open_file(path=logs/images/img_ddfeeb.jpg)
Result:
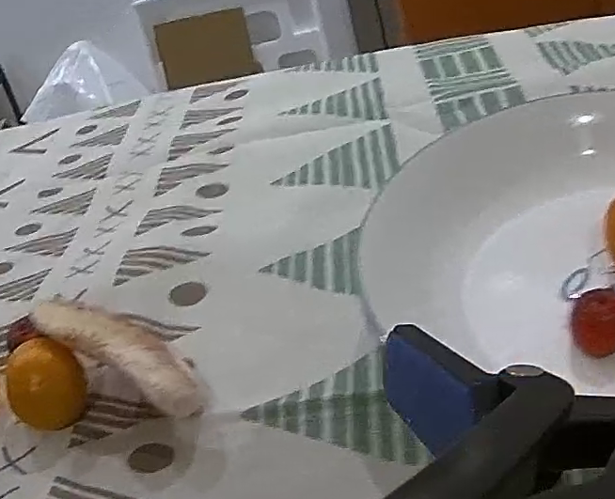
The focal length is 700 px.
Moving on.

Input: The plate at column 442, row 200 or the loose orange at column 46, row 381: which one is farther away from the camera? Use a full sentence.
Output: Comparing the loose orange at column 46, row 381 and the plate at column 442, row 200, the more distant object is the plate.
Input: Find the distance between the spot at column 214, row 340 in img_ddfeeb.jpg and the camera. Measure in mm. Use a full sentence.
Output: The distance between the camera and the spot at column 214, row 340 in img_ddfeeb.jpg comes out to 302mm.
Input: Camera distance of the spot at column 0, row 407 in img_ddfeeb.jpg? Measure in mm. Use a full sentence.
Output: Relative to the camera, the spot at column 0, row 407 in img_ddfeeb.jpg sits at a depth of 294mm.
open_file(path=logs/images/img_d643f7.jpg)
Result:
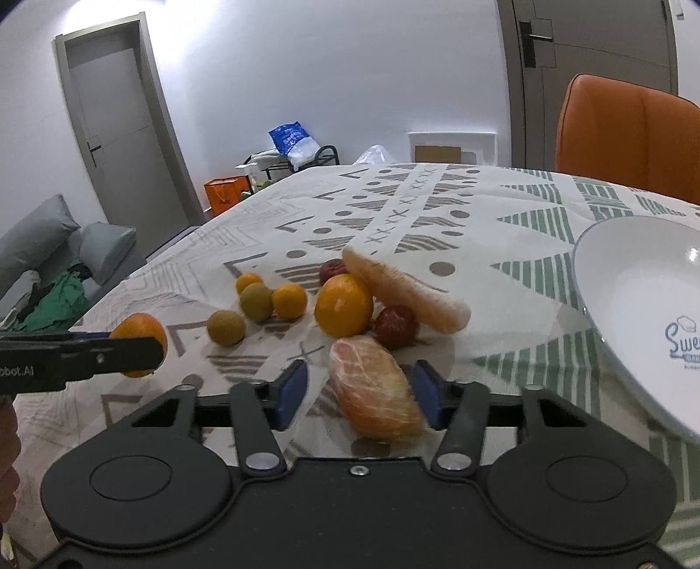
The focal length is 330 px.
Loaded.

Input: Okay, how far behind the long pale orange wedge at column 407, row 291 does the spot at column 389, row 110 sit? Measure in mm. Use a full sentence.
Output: The spot at column 389, row 110 sits deeper in the scene than the long pale orange wedge at column 407, row 291, by 1361mm.
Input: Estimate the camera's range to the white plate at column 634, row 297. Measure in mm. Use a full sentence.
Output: In camera coordinates, the white plate at column 634, row 297 has a depth of 163mm.
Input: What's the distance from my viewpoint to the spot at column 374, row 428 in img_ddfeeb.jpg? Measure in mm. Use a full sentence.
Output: The spot at column 374, row 428 in img_ddfeeb.jpg has a depth from the camera of 247mm.
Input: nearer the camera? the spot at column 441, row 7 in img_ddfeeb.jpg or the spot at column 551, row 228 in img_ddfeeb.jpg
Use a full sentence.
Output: The nearer to the camera, of the spot at column 441, row 7 in img_ddfeeb.jpg and the spot at column 551, row 228 in img_ddfeeb.jpg, is the spot at column 551, row 228 in img_ddfeeb.jpg.
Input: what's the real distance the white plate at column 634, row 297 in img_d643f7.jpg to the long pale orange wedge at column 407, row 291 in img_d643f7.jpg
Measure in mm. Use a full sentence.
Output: Measured in 3D, the distance from the white plate at column 634, row 297 in img_d643f7.jpg to the long pale orange wedge at column 407, row 291 in img_d643f7.jpg is 161mm.
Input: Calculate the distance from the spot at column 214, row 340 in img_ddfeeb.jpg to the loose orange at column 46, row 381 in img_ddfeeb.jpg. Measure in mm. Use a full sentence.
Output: Taking depth into account, the spot at column 214, row 340 in img_ddfeeb.jpg and the loose orange at column 46, row 381 in img_ddfeeb.jpg are 75mm apart.
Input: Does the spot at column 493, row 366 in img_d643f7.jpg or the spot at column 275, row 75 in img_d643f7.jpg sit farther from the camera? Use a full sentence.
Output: Depth comparison of the spot at column 493, row 366 in img_d643f7.jpg and the spot at column 275, row 75 in img_d643f7.jpg: the farther is the spot at column 275, row 75 in img_d643f7.jpg.
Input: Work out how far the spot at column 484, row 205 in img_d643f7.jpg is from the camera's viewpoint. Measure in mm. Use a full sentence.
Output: The distance between the camera and the spot at column 484, row 205 in img_d643f7.jpg comes out to 305mm.
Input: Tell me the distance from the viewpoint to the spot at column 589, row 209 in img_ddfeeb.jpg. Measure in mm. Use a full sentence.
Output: The distance between the lens and the spot at column 589, row 209 in img_ddfeeb.jpg is 304mm.
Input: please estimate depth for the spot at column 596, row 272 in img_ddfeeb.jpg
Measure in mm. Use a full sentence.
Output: The spot at column 596, row 272 in img_ddfeeb.jpg has a depth from the camera of 277mm.
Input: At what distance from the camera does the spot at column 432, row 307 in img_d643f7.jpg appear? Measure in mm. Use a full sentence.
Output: The depth of the spot at column 432, row 307 in img_d643f7.jpg is 168mm.
